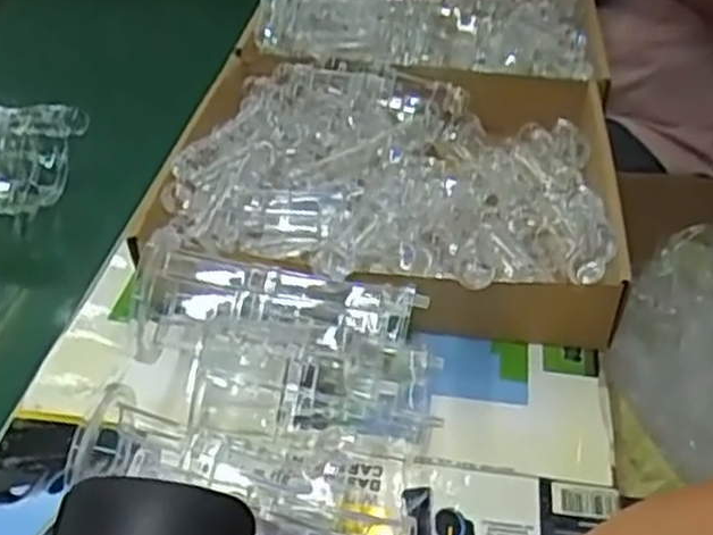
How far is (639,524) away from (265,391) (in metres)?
0.201

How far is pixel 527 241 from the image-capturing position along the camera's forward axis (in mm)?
581

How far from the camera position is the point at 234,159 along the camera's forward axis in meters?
0.588

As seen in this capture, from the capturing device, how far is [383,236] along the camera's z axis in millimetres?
537

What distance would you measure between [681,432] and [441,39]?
0.404 meters

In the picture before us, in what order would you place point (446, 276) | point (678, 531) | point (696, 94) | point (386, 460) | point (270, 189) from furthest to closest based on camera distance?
point (696, 94)
point (270, 189)
point (446, 276)
point (386, 460)
point (678, 531)

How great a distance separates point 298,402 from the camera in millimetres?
462

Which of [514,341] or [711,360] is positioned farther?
[711,360]

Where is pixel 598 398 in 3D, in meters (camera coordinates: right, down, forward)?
(0.144, 0.078, 0.508)

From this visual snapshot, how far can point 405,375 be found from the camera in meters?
0.458

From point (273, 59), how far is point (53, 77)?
3.396 feet

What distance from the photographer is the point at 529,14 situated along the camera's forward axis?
0.850 metres

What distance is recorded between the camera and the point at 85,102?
5.537ft

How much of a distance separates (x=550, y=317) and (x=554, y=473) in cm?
10.0

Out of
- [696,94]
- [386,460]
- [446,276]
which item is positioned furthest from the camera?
[696,94]

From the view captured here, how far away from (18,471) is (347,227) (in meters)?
0.233

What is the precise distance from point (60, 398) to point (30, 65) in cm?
124.9

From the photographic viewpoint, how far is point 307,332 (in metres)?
0.450

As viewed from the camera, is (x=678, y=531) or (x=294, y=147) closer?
(x=678, y=531)

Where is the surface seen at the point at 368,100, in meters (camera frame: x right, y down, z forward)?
(0.010, -0.134, 0.691)

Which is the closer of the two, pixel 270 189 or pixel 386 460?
pixel 386 460

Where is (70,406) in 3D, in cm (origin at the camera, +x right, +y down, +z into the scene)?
(-16.5, 8.0, 49.9)

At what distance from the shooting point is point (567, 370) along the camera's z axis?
1.724 ft
